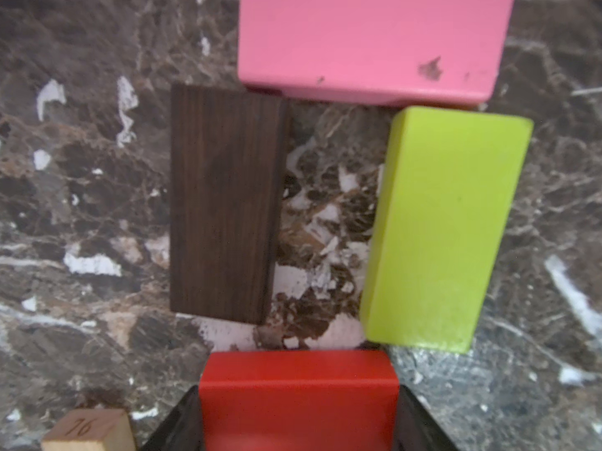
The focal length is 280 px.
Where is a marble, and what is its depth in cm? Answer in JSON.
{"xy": [569, 404], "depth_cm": 9.8}
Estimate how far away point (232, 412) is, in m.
0.086
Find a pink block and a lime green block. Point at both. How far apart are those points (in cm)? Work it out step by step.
Pink block: pixel (400, 51), depth ≈ 6.4 cm
Lime green block: pixel (455, 153), depth ≈ 6.8 cm
Offset in the image plane ≈ 2.5 cm
Depth offset = 6.8 − 6.4 = 0.4 cm
Straight-line distance = √(offset in the image plane² + depth offset²) = √(2.5² + 0.4²) = 2.5 cm
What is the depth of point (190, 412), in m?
0.078
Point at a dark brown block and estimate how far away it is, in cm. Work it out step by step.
Pixel: (229, 126)
Edges: (212, 316), (231, 91)
Span in pixels = √((231 − 212)² + (316 − 91)²) = 226 px
Actual span ≈ 5.8 cm
Distance from the camera = focal length × actual span ÷ span in pixels = 280 × 5.8 ÷ 226 = 7.2 cm
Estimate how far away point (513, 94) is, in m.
0.077
